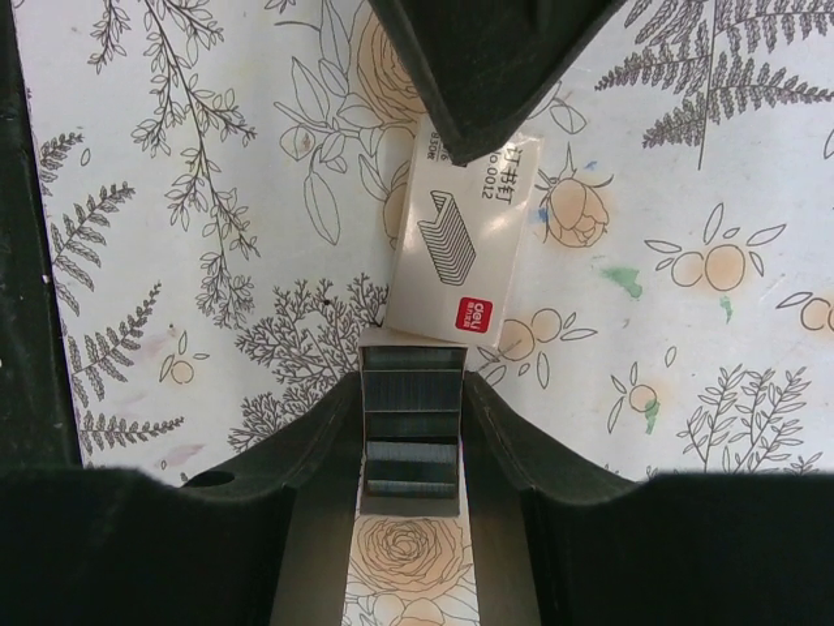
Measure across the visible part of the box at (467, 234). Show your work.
Actual size ≈ 2.9 cm
Edge pixels: (401, 222), (517, 244)
Size in pixels = sqrt((517 - 401)^2 + (244 - 222)^2) = 118 px
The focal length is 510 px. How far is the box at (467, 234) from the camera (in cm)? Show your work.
Depth = focal length * actual size / size in pixels = 510 * 2.9 / 118 = 12.5 cm
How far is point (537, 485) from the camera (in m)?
0.069
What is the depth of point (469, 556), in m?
0.166
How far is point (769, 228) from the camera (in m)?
0.137
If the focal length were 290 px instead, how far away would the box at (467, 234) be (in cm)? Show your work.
Depth = focal length * actual size / size in pixels = 290 * 2.9 / 118 = 7.1 cm
